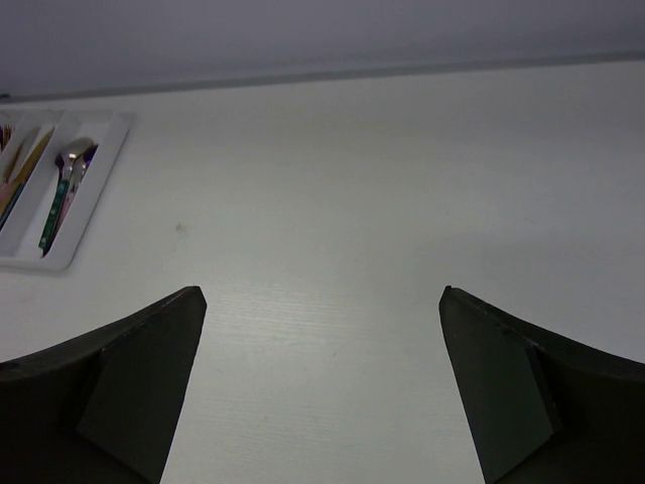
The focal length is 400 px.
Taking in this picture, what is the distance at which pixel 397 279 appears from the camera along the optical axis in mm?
450

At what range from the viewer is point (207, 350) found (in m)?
0.456

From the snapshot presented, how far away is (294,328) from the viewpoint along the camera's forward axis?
1.470 ft

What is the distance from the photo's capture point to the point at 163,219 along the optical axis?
55.3cm

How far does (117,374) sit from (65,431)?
0.72 inches

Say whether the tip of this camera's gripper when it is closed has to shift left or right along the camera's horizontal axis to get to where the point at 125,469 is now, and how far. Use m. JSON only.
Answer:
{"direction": "left", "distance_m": 0.046}

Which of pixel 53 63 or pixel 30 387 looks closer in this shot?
pixel 30 387

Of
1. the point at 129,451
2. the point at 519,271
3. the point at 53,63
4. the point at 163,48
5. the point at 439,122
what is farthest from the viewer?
the point at 53,63

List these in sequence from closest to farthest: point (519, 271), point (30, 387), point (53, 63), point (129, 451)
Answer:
point (30, 387) → point (129, 451) → point (519, 271) → point (53, 63)

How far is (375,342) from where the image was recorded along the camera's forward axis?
1.392ft

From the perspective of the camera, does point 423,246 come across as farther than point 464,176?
No

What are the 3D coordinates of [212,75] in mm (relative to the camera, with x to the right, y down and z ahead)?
(-179, -278, 663)

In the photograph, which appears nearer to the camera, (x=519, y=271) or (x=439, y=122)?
(x=519, y=271)

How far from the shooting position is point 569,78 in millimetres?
530

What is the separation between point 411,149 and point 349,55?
19.3cm

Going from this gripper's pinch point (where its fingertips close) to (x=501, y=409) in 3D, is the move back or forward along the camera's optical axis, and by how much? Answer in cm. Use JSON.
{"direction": "back", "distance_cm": 5.2}

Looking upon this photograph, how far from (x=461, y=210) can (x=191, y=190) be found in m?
0.365

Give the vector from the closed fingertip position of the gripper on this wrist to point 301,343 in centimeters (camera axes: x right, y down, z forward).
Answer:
(-1.9, 9.3, 29.0)

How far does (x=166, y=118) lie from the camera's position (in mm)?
645

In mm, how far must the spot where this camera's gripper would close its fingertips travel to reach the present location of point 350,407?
293

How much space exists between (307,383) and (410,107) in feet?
1.289

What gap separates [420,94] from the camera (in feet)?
1.857

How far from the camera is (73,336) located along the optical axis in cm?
49.7

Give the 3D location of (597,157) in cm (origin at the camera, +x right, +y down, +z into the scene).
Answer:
(33.3, -9.9, 47.0)

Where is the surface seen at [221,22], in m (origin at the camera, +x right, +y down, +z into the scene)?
(-0.143, -0.318, 0.574)

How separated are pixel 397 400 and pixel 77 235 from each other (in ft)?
1.570

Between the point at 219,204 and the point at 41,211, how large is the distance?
0.292 metres
